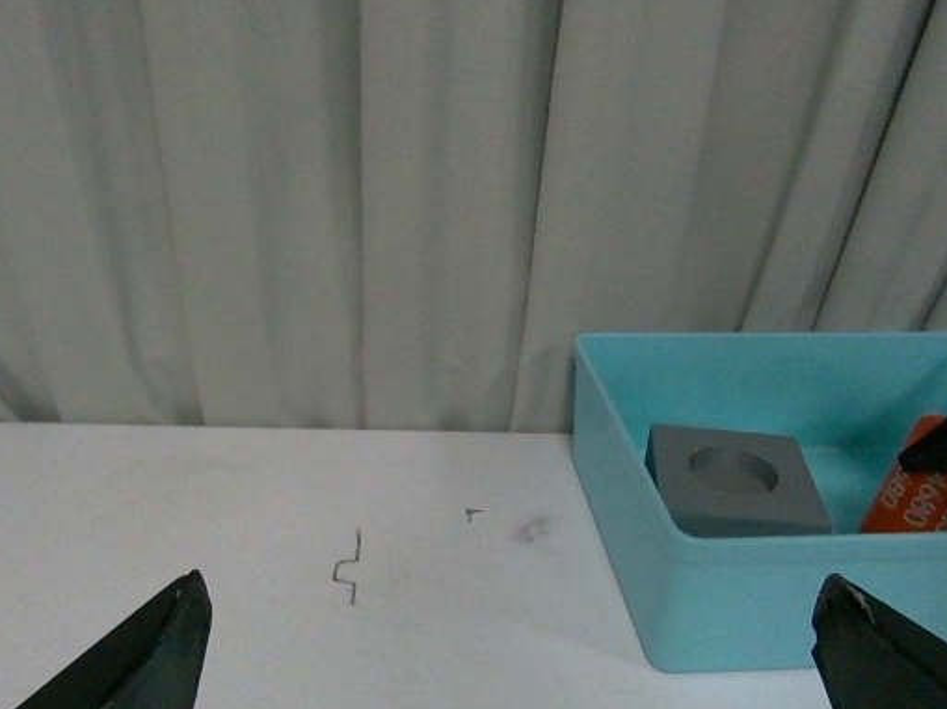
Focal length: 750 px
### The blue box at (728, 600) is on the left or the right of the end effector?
right

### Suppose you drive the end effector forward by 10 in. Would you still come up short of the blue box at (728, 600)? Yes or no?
no

